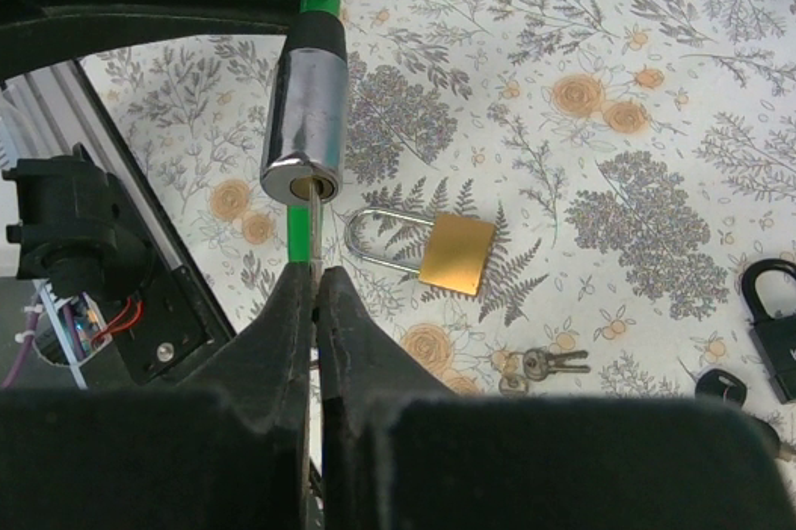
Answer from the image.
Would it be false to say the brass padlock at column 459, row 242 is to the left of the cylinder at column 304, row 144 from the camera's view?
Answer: Yes
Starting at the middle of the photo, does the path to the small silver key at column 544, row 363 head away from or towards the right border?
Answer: Towards
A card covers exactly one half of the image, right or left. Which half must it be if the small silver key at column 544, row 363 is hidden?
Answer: Right
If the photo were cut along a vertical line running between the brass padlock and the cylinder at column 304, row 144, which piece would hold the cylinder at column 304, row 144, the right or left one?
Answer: Left
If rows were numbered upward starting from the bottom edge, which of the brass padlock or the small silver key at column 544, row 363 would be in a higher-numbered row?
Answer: The brass padlock
